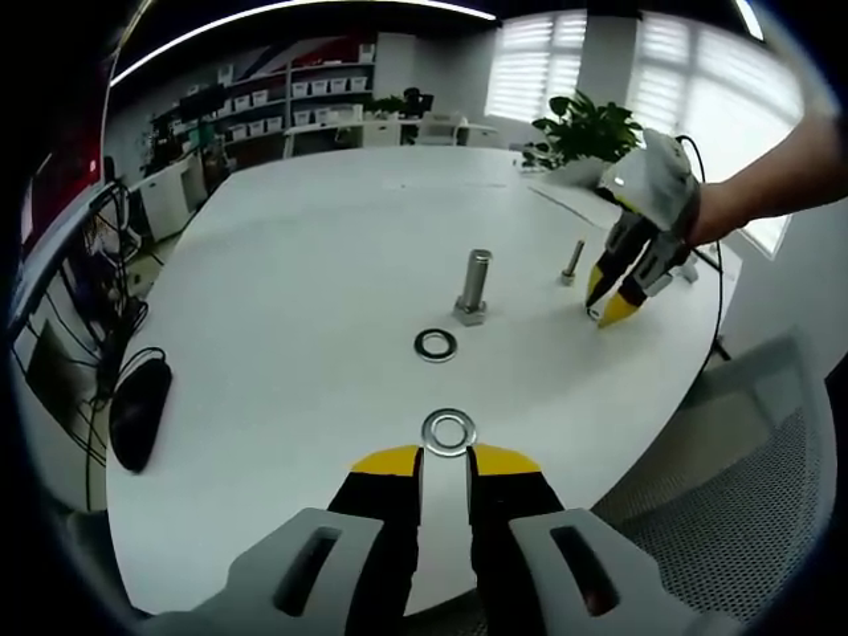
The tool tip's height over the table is 58 millimetres.
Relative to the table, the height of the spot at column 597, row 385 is 0 millimetres.
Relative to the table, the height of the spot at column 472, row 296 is 29 millimetres.
